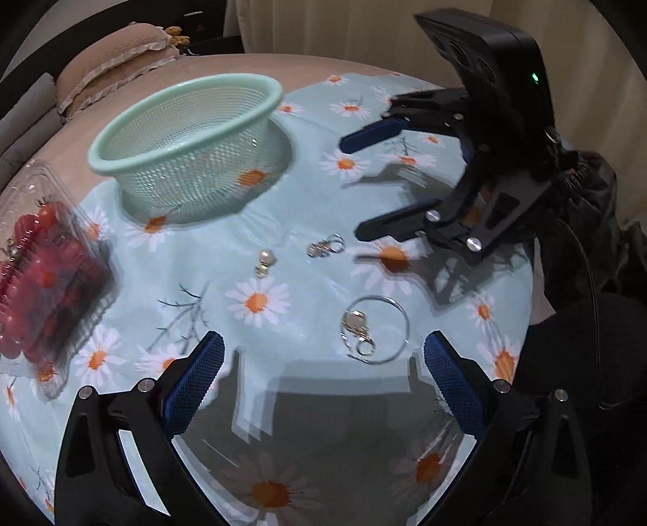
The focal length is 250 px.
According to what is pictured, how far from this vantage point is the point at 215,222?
19.2 centimetres

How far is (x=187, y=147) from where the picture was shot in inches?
5.28

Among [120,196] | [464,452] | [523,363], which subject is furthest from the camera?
[120,196]

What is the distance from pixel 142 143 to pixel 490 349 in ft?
1.389

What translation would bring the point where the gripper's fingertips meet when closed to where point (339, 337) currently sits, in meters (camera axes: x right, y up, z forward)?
(0.010, -0.010, 0.017)

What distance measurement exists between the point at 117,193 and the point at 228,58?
76.3cm

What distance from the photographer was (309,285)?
0.167 m

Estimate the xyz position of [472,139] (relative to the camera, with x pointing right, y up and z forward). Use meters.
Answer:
(0.095, 0.079, 0.123)

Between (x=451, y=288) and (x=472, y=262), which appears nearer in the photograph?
(x=472, y=262)

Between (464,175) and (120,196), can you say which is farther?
(120,196)

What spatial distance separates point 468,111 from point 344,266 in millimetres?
149

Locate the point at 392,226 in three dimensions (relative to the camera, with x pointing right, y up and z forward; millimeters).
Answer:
(40, 21, 139)

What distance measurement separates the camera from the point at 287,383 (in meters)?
0.129

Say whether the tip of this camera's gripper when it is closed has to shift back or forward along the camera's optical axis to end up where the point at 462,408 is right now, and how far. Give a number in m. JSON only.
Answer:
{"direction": "back", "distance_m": 0.062}

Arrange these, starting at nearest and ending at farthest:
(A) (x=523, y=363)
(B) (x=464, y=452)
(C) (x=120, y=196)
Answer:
(B) (x=464, y=452), (A) (x=523, y=363), (C) (x=120, y=196)

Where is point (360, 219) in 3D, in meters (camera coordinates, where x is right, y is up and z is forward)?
(0.030, 0.036, 0.201)

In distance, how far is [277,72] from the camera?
0.443 m

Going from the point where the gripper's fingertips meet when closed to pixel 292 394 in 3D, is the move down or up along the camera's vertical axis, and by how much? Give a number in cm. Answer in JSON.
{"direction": "down", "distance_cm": 3.9}

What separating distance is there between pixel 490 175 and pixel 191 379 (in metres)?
0.176

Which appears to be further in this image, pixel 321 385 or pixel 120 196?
pixel 120 196

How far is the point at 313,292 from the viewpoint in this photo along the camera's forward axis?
0.537ft

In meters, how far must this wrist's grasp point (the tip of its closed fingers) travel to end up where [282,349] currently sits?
0.030

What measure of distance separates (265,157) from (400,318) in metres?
0.207

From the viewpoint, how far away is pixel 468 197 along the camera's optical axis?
0.381 feet

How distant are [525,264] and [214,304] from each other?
0.303 m

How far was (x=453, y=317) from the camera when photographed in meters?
0.162

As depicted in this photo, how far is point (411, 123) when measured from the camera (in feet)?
0.547
